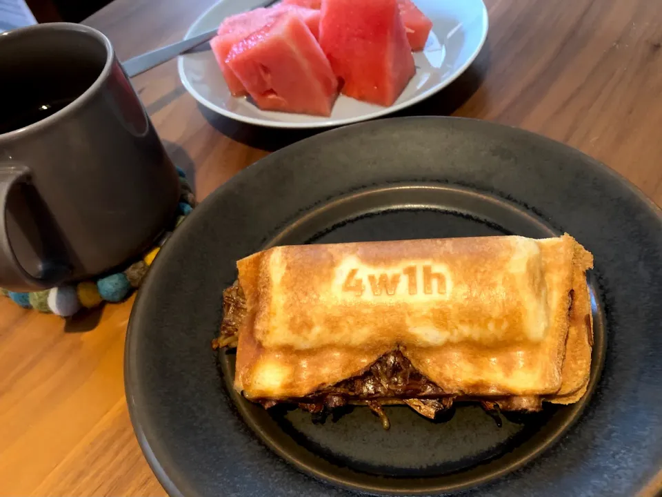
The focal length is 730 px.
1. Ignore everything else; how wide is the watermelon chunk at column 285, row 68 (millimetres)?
42 mm.
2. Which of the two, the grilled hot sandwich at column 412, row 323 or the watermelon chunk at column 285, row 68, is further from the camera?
The watermelon chunk.
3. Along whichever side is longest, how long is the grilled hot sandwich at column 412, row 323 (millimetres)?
132 mm.
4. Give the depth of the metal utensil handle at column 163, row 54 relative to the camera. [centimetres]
39 cm.
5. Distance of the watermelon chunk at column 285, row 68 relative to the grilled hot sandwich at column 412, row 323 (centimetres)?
15 cm.
